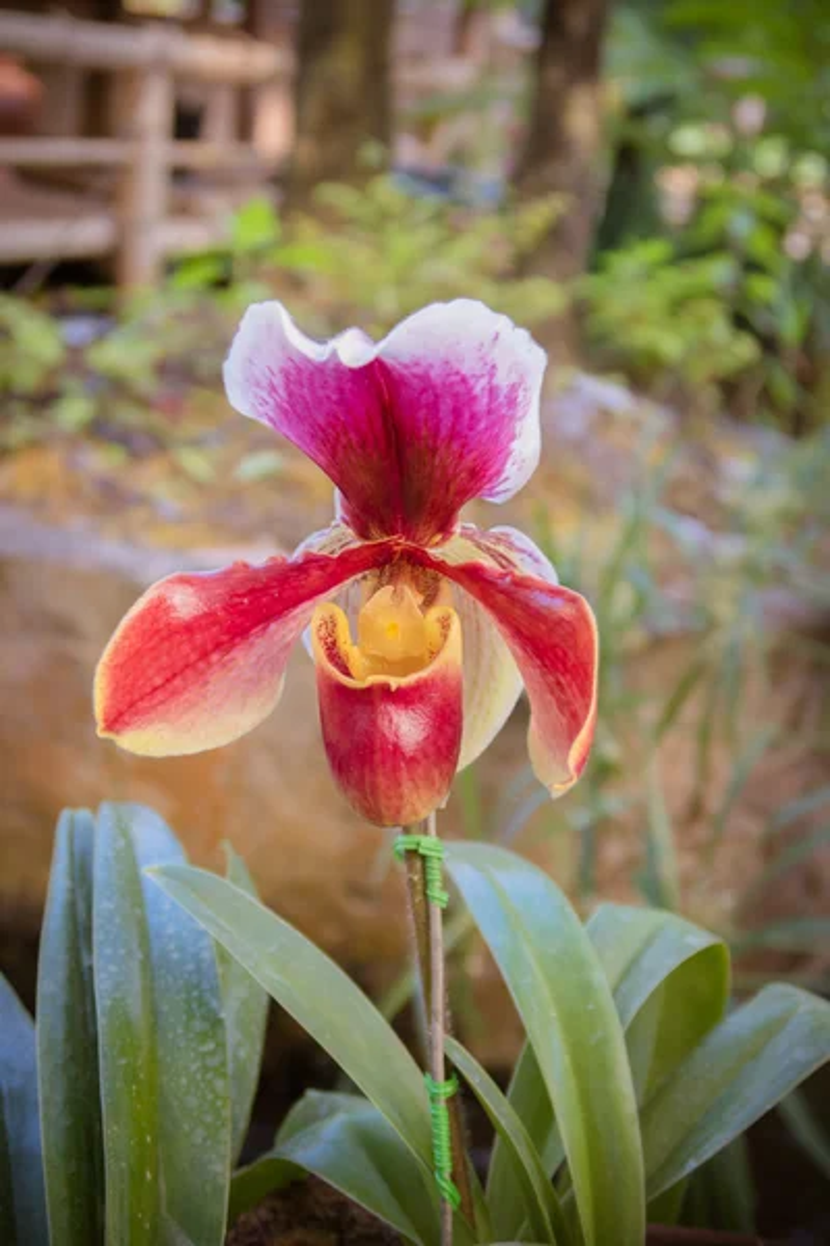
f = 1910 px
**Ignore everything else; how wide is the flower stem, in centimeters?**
0.4 cm

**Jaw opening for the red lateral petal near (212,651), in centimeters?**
3.5 cm

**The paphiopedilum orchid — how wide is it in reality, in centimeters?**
9.9 cm

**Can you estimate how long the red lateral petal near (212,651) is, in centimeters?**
7.1 cm

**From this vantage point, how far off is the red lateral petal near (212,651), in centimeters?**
39.9 cm

